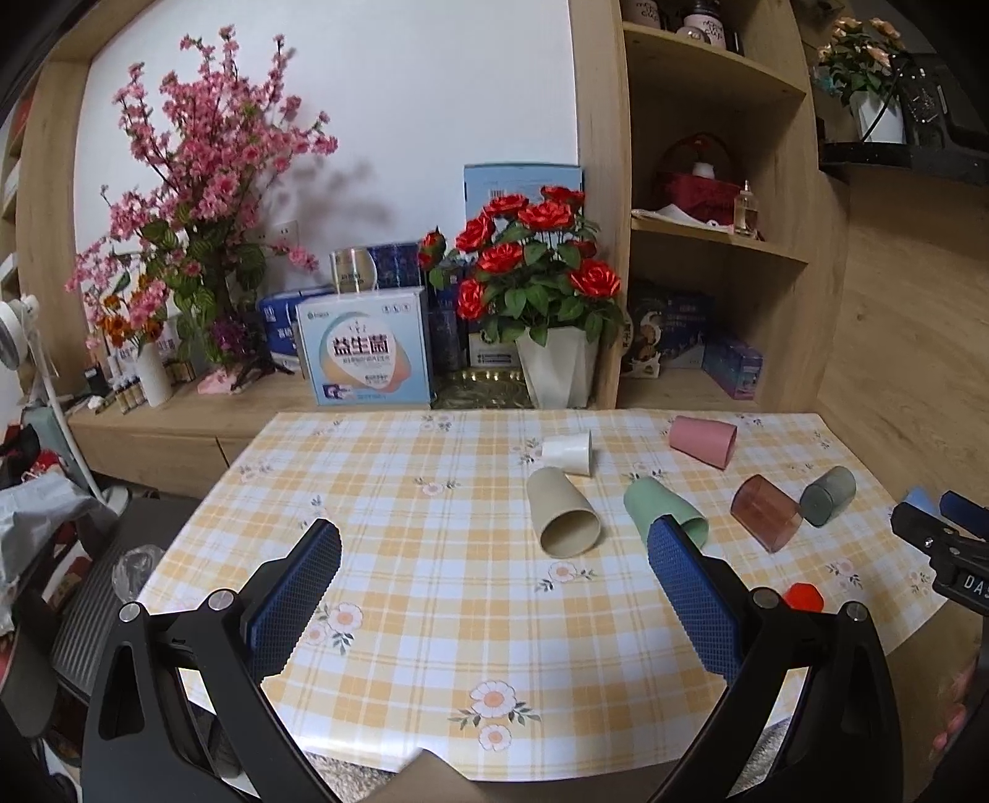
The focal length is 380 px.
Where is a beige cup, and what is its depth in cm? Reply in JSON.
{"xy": [572, 528], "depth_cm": 43.2}
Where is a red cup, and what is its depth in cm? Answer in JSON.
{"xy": [709, 441], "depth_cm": 51.6}
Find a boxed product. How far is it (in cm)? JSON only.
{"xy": [365, 344], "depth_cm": 74.2}
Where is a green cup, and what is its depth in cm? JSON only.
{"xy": [650, 500], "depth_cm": 40.5}
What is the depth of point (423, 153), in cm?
79.1
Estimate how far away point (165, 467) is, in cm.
80.4
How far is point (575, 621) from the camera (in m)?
0.33
